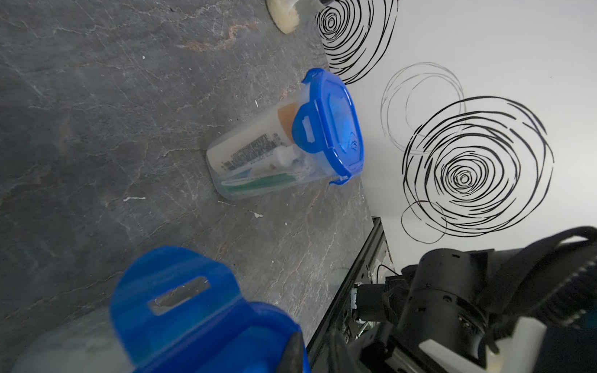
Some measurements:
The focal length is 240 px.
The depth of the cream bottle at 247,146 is 22.8 cm.
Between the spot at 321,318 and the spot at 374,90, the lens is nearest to the spot at 321,318.
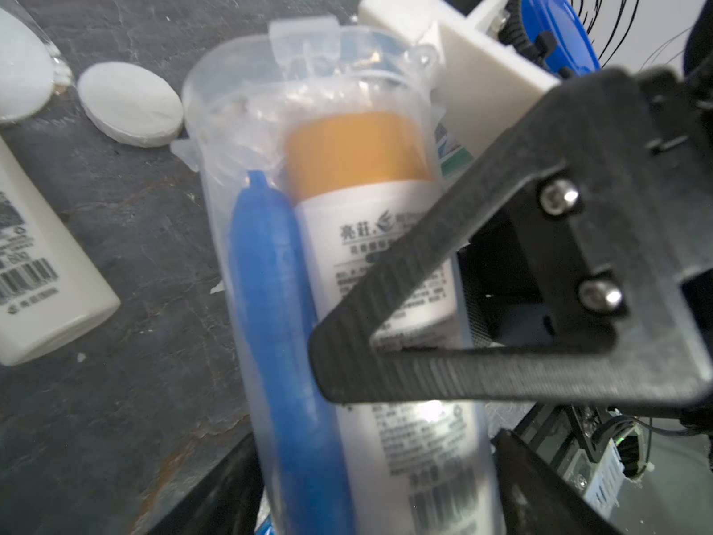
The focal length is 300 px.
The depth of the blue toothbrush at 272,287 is 7.7 cm.
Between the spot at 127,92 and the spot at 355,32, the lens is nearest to the spot at 355,32.
